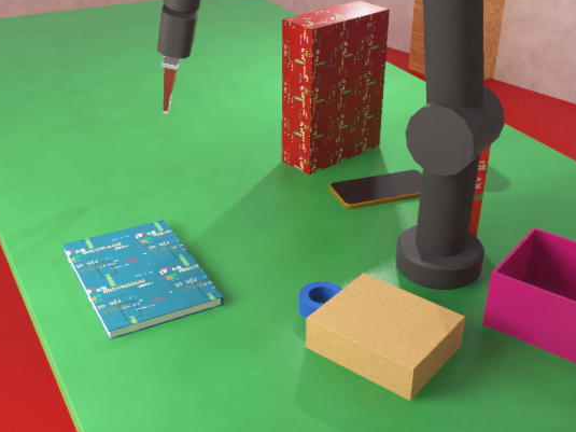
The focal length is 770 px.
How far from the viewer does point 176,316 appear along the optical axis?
861 mm

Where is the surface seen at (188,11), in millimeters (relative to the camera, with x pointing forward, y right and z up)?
(997, -128, 264)

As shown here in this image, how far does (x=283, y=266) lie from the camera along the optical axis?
954mm

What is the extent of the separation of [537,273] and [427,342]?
0.754 ft

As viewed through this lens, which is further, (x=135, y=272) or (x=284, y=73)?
(x=284, y=73)

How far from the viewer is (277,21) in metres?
1.877

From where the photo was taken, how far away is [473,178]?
86.8cm

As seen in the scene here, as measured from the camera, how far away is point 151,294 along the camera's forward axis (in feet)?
2.891

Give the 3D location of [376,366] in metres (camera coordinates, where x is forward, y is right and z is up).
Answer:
(0.761, 0.088, -0.151)

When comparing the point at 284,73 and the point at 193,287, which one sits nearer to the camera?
the point at 193,287

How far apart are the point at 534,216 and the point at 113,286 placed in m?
0.580

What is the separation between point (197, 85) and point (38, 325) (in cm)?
74.8

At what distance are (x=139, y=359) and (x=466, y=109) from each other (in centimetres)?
43.6

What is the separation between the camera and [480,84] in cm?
81.9

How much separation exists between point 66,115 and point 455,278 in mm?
787

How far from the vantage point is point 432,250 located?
2.988ft

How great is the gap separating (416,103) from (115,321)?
0.791 meters

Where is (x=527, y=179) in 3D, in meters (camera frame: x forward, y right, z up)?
(1.161, 0.365, 0.056)

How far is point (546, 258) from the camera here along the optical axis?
0.902 meters

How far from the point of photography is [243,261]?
37.94 inches
